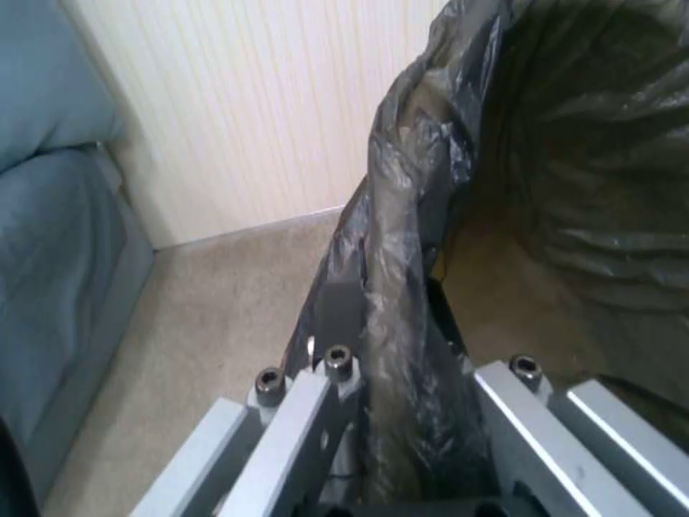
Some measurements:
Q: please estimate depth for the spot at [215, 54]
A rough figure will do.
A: 69 centimetres
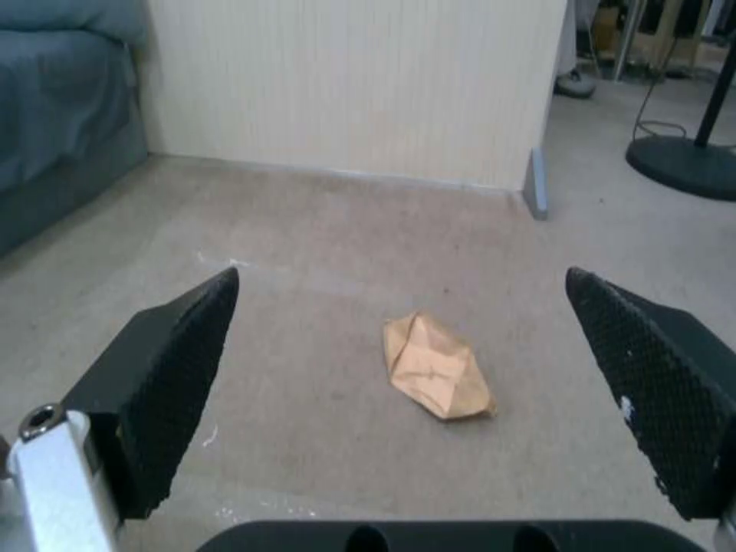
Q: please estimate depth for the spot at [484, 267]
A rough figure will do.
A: 87 centimetres
